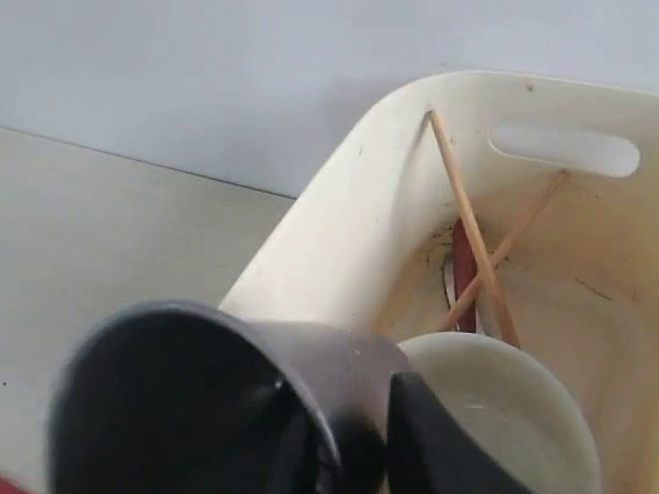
Operator: What advance is still needed to bring the fingertips level with the white basket at (614,277) in inches?
Robot: Along the tool axis, the white basket at (614,277) sits beyond the tool tip by 8.5 inches.
Operator: Does aligning the hand with the white basket at (614,277) involve moving right?
Robot: yes
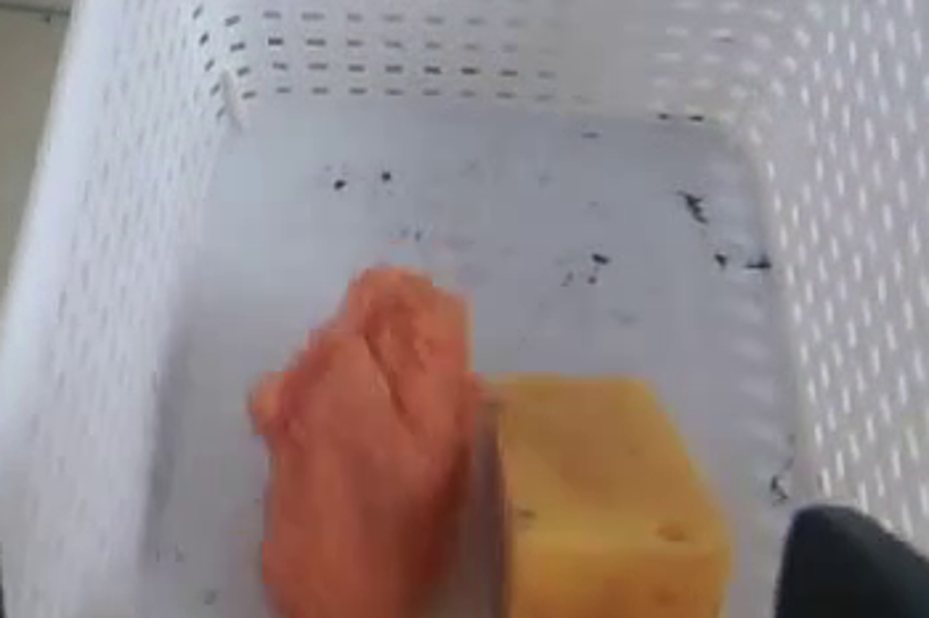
Operator: What advance is still needed to bring the fingertips level with the white basket at (765,213) in inches?
Robot: Along the tool axis, the white basket at (765,213) sits beyond the tool tip by 6.7 inches.
Operator: Does aligning the hand with the white basket at (765,213) involve moving right?
Robot: yes
